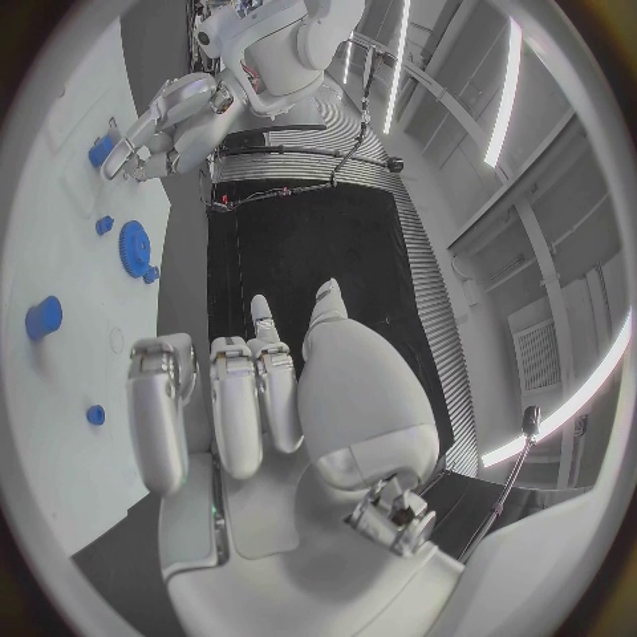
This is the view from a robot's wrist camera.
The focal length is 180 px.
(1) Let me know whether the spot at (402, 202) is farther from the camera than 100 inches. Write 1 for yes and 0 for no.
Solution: 0
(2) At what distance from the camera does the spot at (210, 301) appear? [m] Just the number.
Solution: 0.795
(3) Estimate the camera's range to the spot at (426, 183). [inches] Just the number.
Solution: 72.1
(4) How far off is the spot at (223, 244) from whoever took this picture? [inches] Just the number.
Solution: 33.5
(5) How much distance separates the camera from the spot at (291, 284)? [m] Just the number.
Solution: 0.930
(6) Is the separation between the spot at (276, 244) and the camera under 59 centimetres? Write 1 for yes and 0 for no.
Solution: 0
